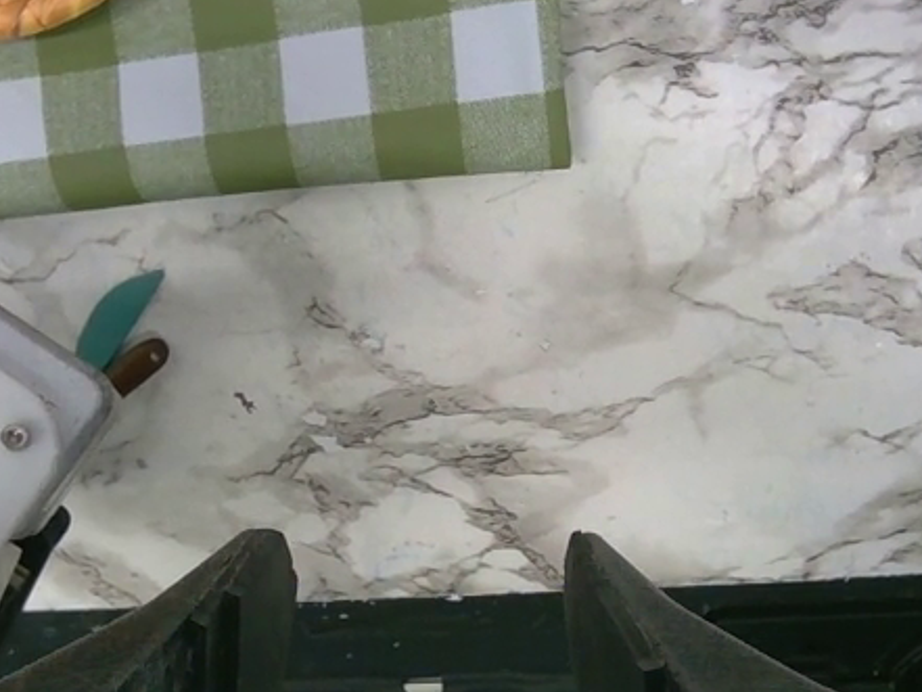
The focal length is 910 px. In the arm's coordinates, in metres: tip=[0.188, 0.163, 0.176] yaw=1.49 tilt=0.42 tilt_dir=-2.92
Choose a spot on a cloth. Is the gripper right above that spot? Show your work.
Cloth: pixel (306, 57)
Where the gripper would land: (508, 268)
Offset right in the image ≈ -0.057 m
Offset up in the image ≈ 0.066 m
Image right, in the arm's axes = (cos(yaw), sin(yaw)) = (cos(1.49), sin(1.49)) = (0.081, 0.997)
Image up, in the arm's axes = (-sin(yaw), cos(yaw)) = (-0.997, 0.081)
Move = offset right × image right + offset up × image up = -0.057 × (0.081, 0.997) + 0.066 × (-0.997, 0.081) = (-0.070, -0.051) m
New position = tip + move = (0.188, 0.163) + (-0.070, -0.051) = (0.118, 0.112) m
Length of the move = √((-0.070)² + (-0.051)²) = 0.087 m
Lined up (within 0.02 m)? 0.087 ≥ 0.02, so no
